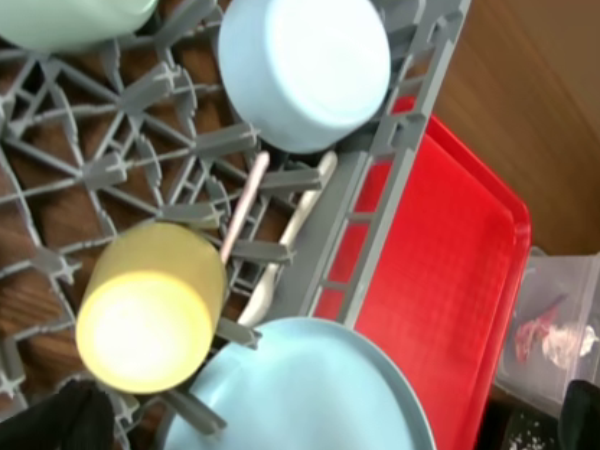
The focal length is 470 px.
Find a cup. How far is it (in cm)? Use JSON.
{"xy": [150, 325], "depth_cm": 20.3}
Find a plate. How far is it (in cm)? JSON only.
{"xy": [309, 413], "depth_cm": 28.3}
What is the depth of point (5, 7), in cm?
19.7
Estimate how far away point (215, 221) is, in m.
0.276
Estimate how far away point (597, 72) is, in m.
0.602
